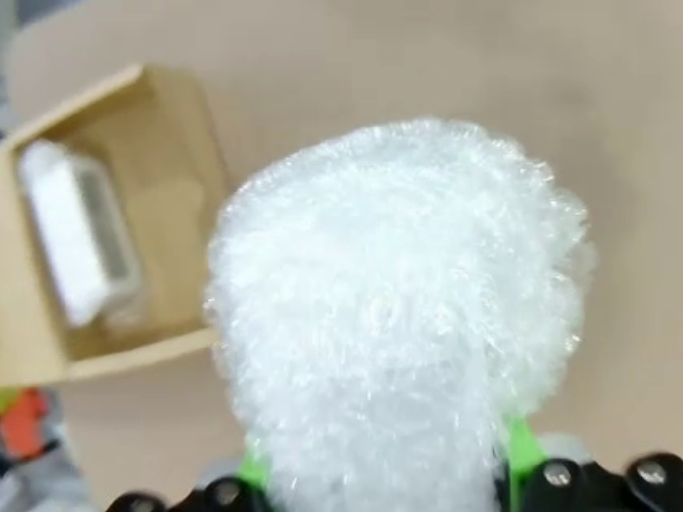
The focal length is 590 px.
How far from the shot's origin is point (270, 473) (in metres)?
0.112

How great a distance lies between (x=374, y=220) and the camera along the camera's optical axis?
4.12 inches

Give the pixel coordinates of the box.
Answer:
(174,166)

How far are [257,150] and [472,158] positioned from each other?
1.446 feet

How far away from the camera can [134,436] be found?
0.610 metres

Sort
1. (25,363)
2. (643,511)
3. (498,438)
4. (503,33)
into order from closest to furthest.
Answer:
(643,511)
(498,438)
(503,33)
(25,363)

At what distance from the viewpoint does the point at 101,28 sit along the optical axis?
1.858 ft

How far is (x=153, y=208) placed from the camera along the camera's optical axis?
566 millimetres

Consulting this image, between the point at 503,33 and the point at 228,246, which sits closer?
the point at 228,246

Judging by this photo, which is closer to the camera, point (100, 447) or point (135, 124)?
point (135, 124)

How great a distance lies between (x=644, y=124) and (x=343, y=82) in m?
0.265

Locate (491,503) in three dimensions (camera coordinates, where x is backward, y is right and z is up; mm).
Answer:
(-112, 30, -51)

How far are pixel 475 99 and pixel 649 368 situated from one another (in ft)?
0.926

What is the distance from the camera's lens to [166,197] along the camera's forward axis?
56.1 cm

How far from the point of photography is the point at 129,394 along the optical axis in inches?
23.78

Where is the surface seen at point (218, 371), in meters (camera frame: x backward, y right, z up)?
(-0.571, -0.122, -0.114)

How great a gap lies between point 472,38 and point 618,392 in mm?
338

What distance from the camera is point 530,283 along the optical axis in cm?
11.4
